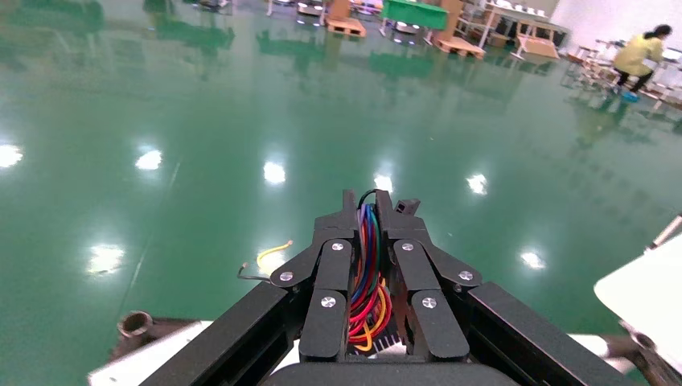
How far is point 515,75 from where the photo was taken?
5.51 m

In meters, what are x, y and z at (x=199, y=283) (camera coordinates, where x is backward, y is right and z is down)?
(-1.400, -0.578, 0.347)

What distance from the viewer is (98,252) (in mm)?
1414

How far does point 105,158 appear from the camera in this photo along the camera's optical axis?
187.3 centimetres

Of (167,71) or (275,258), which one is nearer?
(275,258)

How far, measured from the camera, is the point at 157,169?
1892mm

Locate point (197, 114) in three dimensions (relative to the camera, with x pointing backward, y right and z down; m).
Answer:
(-2.445, -1.021, -0.575)

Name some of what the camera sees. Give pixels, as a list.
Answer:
- coloured wires [365, 266]

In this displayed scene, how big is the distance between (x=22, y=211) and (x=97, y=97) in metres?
1.16

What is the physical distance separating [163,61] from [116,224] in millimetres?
2106

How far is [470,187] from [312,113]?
1368 millimetres

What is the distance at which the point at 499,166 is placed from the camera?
286.5 centimetres

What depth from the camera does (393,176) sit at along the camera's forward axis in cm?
237.3

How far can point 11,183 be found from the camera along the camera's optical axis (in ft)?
5.25

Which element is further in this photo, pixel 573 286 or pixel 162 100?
pixel 162 100

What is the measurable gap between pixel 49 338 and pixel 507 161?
308.5cm

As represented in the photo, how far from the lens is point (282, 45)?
431.9cm

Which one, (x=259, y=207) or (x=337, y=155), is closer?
(x=259, y=207)
